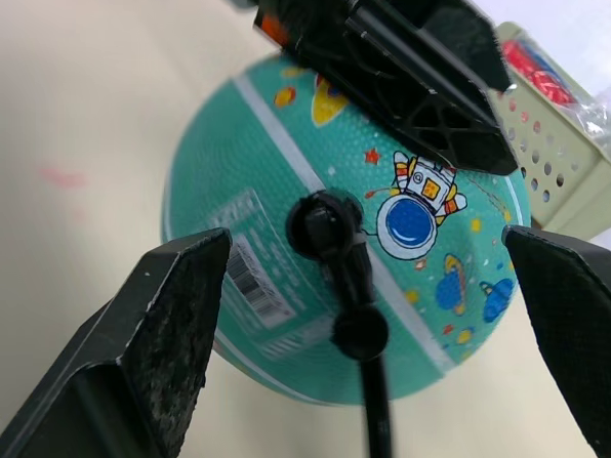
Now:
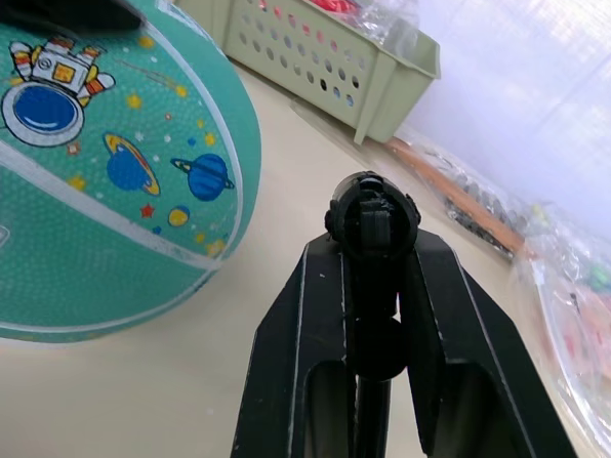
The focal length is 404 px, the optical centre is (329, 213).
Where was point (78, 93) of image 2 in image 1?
[437, 211]
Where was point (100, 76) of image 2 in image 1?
[457, 196]
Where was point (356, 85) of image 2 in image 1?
[559, 183]
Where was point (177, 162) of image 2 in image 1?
[484, 285]
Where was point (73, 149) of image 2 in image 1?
[420, 265]
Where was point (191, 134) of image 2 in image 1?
[502, 259]
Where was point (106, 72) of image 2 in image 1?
[462, 192]
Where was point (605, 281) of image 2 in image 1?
out of view
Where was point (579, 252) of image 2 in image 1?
out of view
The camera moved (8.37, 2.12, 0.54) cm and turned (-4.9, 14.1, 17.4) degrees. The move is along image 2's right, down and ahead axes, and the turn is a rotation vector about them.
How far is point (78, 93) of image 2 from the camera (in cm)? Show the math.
Match in image 1: (437, 211)
Lens distortion: small
Corrected for the turn = (437, 211) rotated by (4.9, -14.1, -17.4) degrees = (326, 161)
Shift in x = 326 - 78 = 248 px
Pixels from centre = 326 - 329 = -3 px
Depth = (focal length * move right - pixels from centre * move ahead) / shift = (404 * 8.37 - (-3) * 0.54) / 248 = (3381.48 - (-1.62)) / 248 = 3383.1 / 248 = 13.6 cm
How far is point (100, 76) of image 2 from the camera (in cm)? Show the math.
Match in image 1: (457, 196)
Lens distortion: small
Corrected for the turn = (457, 196) rotated by (4.9, -14.1, -17.4) degrees = (340, 141)
Shift in x = 340 - 100 = 240 px
Pixels from centre = 340 - 329 = 11 px
Depth = (focal length * move right - pixels from centre * move ahead) / shift = (404 * 8.37 - 11 * 0.54) / 240 = (3381.48 - 5.94) / 240 = 3375.54 / 240 = 14.1 cm
